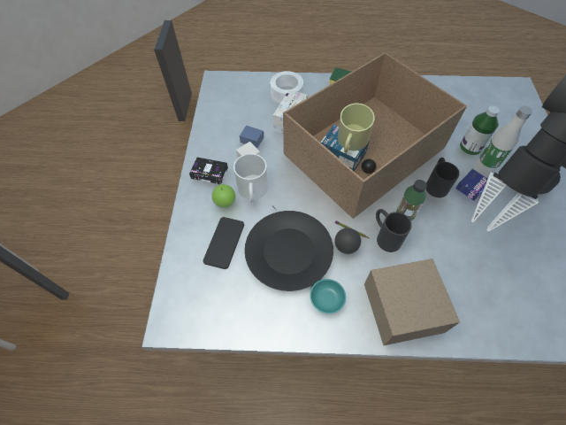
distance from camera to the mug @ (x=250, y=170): 42.6 inches.
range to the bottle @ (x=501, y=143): 38.7 inches.
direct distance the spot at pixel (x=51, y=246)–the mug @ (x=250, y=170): 60.5 inches.
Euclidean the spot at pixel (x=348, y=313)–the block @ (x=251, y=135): 23.4 inches.
